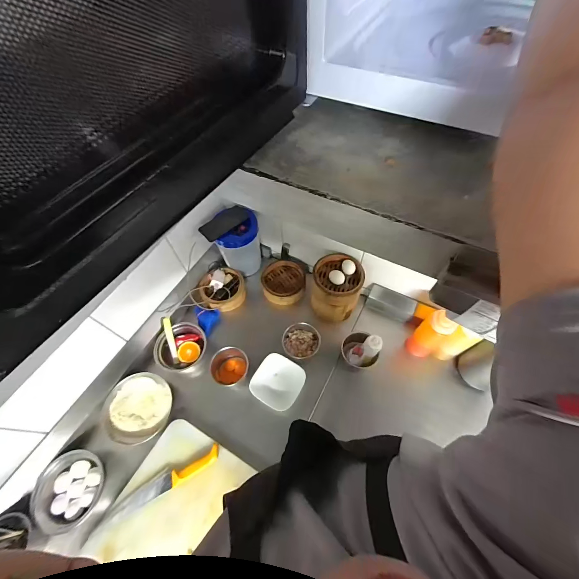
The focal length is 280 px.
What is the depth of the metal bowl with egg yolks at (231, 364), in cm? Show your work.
Edges: (229, 346), (229, 386)
True size ≈ 13.0 cm
Size in pixels = 386 - 346 = 40 px
Depth = focal length × true size / size in pixels = 280 × 13.0 / 40 = 91.0 cm
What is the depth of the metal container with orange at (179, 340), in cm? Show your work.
Edges: (186, 322), (174, 370)
True size ≈ 17.4 cm
Size in pixels = √((186 - 174)² + (370 - 322)²) = 49 px
Depth = focal length × true size / size in pixels = 280 × 17.4 / 49 = 99.4 cm
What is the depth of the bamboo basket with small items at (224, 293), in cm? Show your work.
Edges: (198, 289), (245, 289)
True size ≈ 17.9 cm
Size in pixels = 245 - 198 = 47 px
Depth = focal length × true size / size in pixels = 280 × 17.9 / 47 = 106.6 cm
